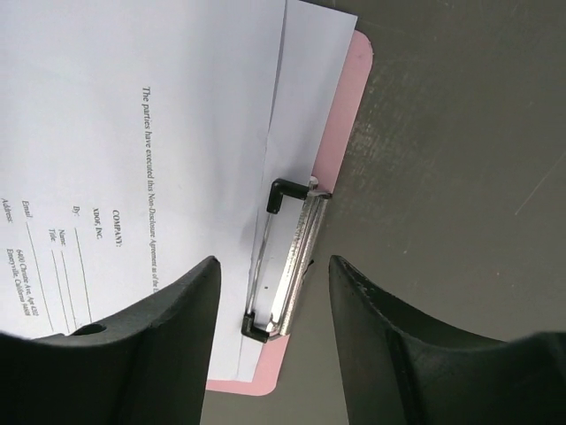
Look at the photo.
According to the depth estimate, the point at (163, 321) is 8cm from the camera.
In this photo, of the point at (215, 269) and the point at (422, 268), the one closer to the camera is the point at (215, 269).
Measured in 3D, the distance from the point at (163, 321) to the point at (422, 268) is 15cm.
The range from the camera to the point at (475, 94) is 14cm.
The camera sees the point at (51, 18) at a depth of 12cm.
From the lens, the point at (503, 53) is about 13cm away.
